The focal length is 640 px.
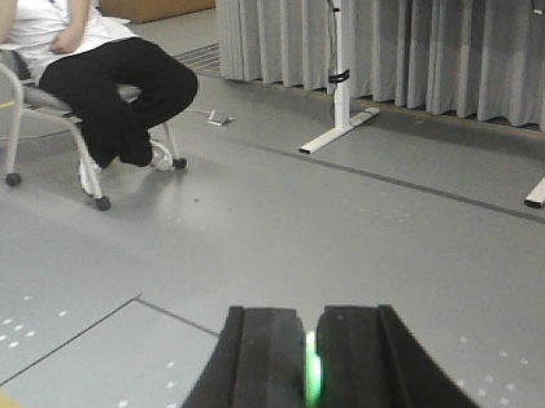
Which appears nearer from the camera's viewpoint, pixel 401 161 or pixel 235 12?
pixel 401 161

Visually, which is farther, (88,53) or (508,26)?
(508,26)

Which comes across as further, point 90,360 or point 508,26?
point 508,26

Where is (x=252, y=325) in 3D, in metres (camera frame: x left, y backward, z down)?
(0.003, -0.108, 0.020)

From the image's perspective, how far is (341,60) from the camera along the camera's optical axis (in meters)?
2.921

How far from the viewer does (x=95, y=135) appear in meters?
2.361

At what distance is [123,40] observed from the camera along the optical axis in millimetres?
2479

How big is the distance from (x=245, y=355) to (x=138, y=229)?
228.2 cm

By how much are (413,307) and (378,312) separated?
177.2 cm

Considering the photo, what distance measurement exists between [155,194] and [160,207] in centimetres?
12.5

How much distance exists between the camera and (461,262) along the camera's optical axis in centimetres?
201.7

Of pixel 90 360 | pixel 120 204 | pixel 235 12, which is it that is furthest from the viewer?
pixel 235 12

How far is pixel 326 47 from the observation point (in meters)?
3.515

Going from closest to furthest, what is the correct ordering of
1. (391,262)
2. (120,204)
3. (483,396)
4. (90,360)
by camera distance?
1. (483,396)
2. (90,360)
3. (391,262)
4. (120,204)

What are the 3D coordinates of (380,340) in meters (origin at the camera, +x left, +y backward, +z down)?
(-0.017, -0.103, 0.022)

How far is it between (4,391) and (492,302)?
1303 mm

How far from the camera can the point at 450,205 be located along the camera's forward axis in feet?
7.725

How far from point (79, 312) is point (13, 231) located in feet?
2.112

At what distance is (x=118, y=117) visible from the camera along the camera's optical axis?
2.327 m

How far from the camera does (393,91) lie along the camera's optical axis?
3329 millimetres

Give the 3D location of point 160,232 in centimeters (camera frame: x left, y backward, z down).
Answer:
(39.6, -230.2, 10.0)

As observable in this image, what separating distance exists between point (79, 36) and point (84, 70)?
0.163m

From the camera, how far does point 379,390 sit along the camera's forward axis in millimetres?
93
